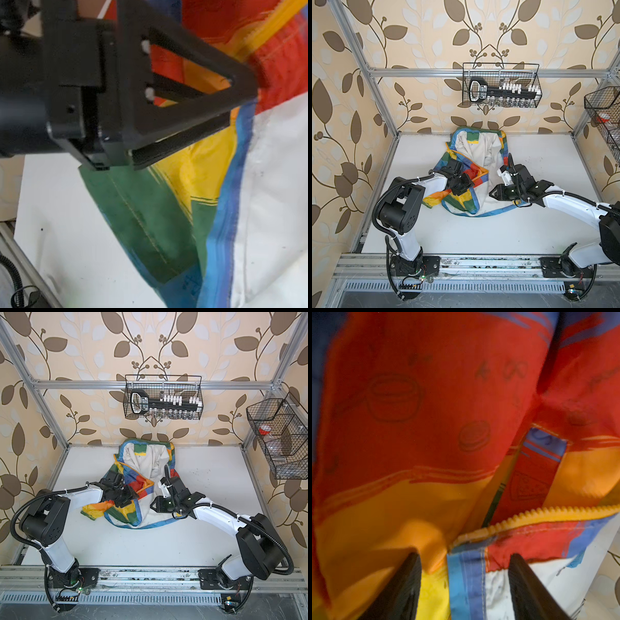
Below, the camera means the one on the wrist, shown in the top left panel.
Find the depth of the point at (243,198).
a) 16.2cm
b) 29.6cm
a
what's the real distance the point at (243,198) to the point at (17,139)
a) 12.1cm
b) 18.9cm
a
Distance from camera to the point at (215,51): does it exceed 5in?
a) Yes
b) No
a
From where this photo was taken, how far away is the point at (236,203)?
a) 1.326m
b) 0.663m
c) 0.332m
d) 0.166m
d
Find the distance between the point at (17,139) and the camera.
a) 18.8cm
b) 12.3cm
a
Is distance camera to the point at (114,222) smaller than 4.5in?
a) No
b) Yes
a
